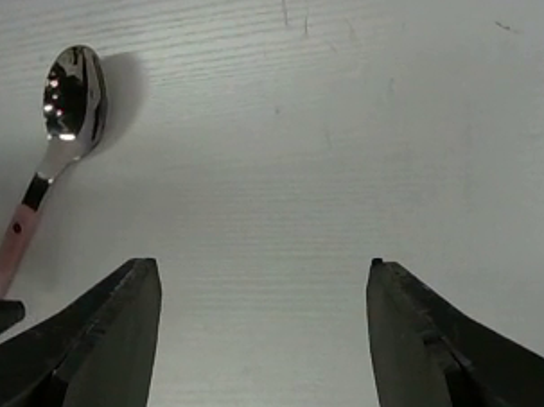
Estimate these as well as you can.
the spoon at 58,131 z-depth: 13.8 inches
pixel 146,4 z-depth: 13.9 inches
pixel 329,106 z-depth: 13.1 inches
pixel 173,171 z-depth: 14.2 inches
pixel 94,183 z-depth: 14.7 inches
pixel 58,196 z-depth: 15.0 inches
